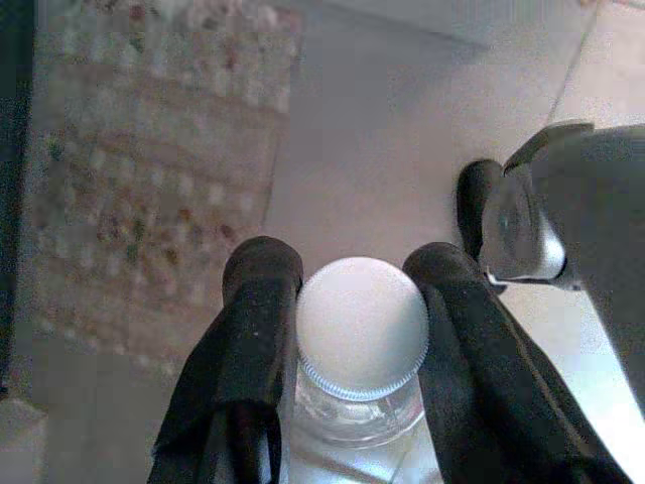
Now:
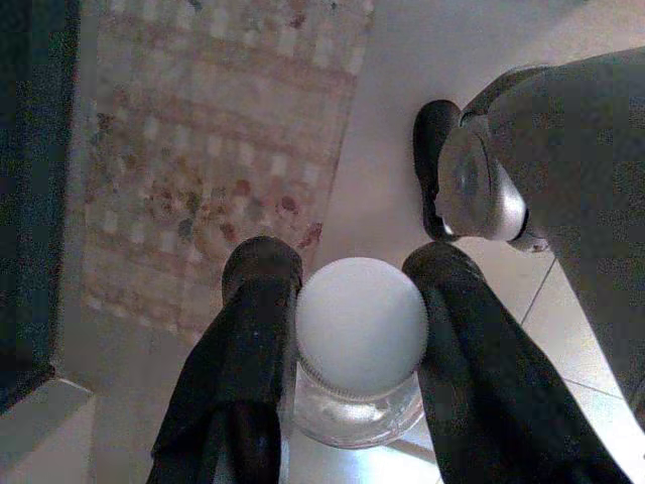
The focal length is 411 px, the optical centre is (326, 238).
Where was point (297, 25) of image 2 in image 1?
[230, 67]
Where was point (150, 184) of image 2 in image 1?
[98, 211]
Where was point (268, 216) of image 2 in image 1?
[207, 241]
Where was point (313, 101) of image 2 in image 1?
[246, 135]
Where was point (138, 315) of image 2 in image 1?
[87, 337]
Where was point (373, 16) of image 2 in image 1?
[297, 61]
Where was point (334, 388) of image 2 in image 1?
moved
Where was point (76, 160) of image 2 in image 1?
[29, 188]
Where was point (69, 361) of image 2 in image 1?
[20, 382]
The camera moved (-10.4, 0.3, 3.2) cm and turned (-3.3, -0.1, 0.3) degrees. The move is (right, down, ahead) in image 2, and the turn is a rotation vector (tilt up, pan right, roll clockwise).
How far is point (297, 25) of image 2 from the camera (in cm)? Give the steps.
Same point in image 1: (230, 67)
Lens distortion: small
Corrected for the turn = (230, 67) rotated by (3.3, 0.1, -0.3) degrees = (227, 39)
Shift in x = 227 - 297 = -70 px
Pixels from centre = 227 - 326 = -99 px
Depth = (focal length * move right - pixels from centre * move ahead) / shift = (411 * (-10.4) - (-99) * 3.2) / (-70) = (-4274.4 - (-316.8)) / (-70) = -3957.6 / (-70) = 56.5 cm
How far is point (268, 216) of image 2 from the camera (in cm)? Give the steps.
Same point in image 1: (207, 241)
Lens distortion: small
Corrected for the turn = (207, 241) rotated by (3.3, 0.1, -0.3) degrees = (208, 218)
Shift in x = 208 - 268 = -60 px
Pixels from centre = 208 - 326 = -118 px
Depth = (focal length * move right - pixels from centre * move ahead) / shift = (411 * (-10.4) - (-118) * 3.2) / (-60) = (-4274.4 - (-377.6)) / (-60) = -3896.8 / (-60) = 64.9 cm
